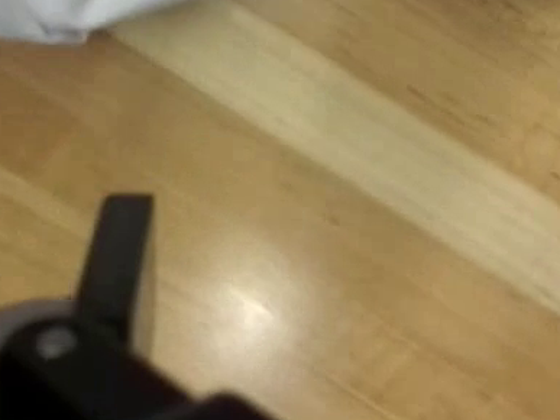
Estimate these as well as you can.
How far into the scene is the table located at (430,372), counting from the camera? 12.2 in
